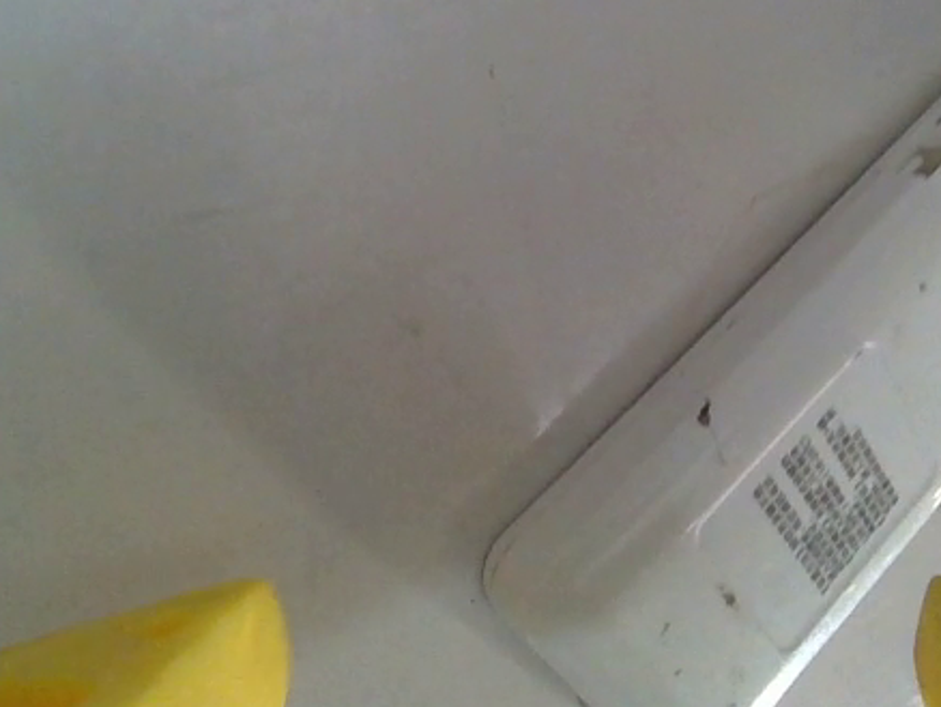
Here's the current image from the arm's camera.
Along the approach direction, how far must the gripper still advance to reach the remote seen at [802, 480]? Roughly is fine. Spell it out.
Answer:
three centimetres
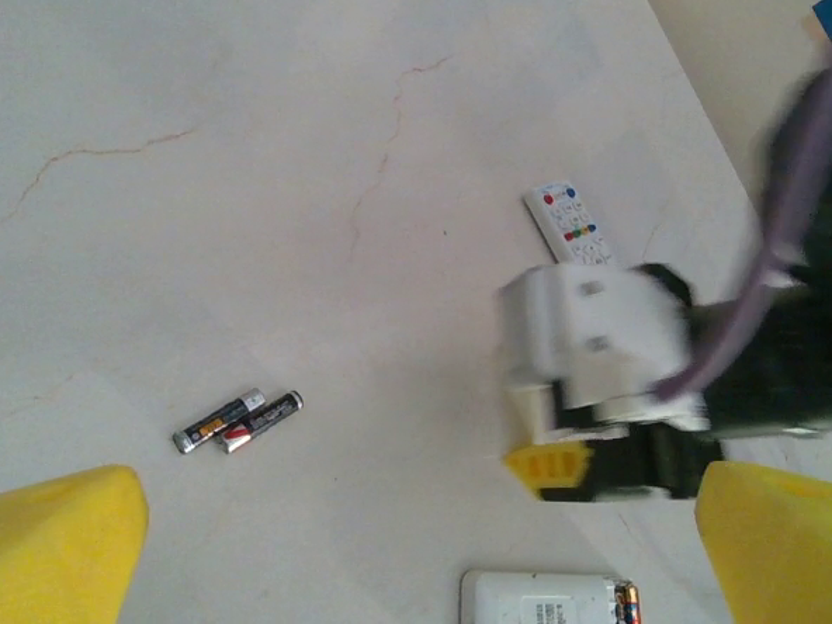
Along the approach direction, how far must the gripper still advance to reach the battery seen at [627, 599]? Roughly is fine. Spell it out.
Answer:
fourteen centimetres
